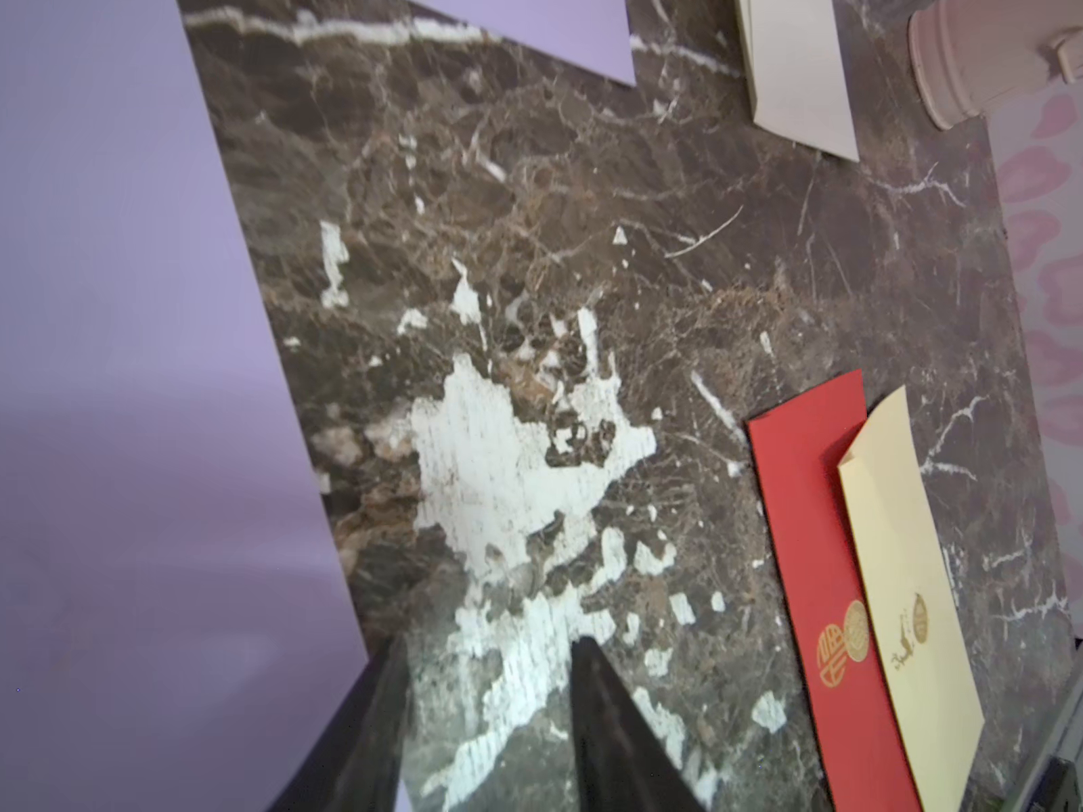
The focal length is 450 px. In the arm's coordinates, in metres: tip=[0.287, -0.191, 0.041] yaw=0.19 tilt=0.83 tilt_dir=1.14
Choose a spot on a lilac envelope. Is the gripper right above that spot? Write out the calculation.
Lilac envelope: pixel (65, 350)
Spot straight below the gripper: (436, 630)
Offset right in the image ≈ -0.078 m
Offset up in the image ≈ 0.058 m
Image right, in the arm's axes = (cos(yaw), sin(yaw)) = (cos(0.19), sin(0.19)) = (0.982, 0.189)
Image up, in the arm's axes = (-sin(yaw), cos(yaw)) = (-0.189, 0.982)
Move = offset right × image right + offset up × image up = -0.078 × (0.982, 0.189) + 0.058 × (-0.189, 0.982) = (-0.088, 0.042) m
Target = tip + move = (0.287, -0.191) + (-0.088, 0.042) = (0.199, -0.149) m
Length of the move = √((-0.088)² + 0.042²) = 0.098 m
Lined up (within 0.02 m)? 0.098 ≥ 0.02, so no
